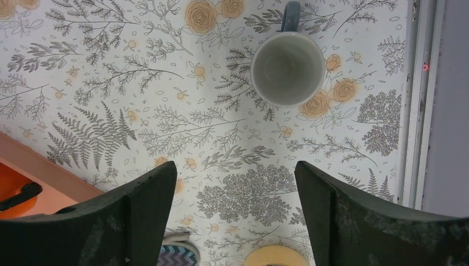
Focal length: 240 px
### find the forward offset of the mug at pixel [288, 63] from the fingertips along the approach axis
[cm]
about 18.0 centimetres

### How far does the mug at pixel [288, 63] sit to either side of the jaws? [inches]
right by 2.6 inches

